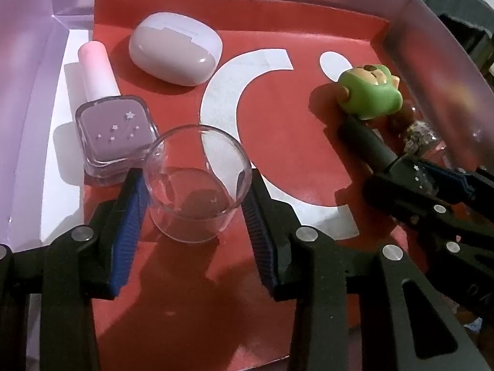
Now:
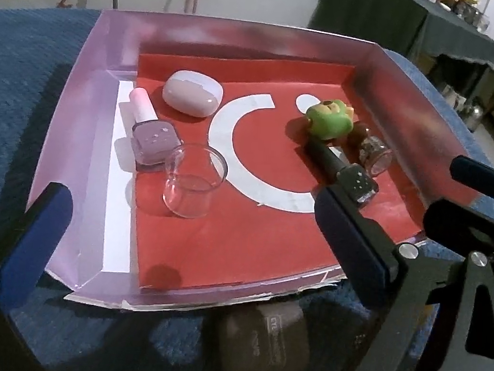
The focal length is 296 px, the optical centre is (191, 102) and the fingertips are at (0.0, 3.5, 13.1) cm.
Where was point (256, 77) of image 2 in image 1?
[266, 25]
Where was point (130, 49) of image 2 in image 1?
out of view
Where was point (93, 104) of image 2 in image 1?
[29, 69]
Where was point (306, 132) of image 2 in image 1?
[337, 107]
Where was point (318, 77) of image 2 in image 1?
[344, 30]
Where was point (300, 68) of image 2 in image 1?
[324, 16]
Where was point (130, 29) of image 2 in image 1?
out of view
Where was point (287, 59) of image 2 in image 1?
[307, 2]
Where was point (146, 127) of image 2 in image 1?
[100, 110]
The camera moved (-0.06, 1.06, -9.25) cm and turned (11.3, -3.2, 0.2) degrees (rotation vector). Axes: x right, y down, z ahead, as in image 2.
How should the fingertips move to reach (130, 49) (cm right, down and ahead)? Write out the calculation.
Same point in image 1: out of view, so can't triangulate
Depth ≈ 28.5 cm
Right of the camera ≈ -6.0 cm
Down from the camera ≈ -5.3 cm
Offset = (right, down, depth) − fingertips = (-6.0, -5.3, 28.5) − (0.0, 3.5, 13.1) = (-6.0, -8.8, 15.4) cm
Between the fingers? no
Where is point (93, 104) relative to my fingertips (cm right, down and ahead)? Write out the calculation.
Same point in image 1: (29, 69)
Lens distortion: too large to triangulate
Depth ≈ 23.5 cm
Right of the camera ≈ -8.1 cm
Down from the camera ≈ 0.1 cm
Offset = (right, down, depth) − fingertips = (-8.1, 0.1, 23.5) − (0.0, 3.5, 13.1) = (-8.1, -3.4, 10.4) cm
Between the fingers? no
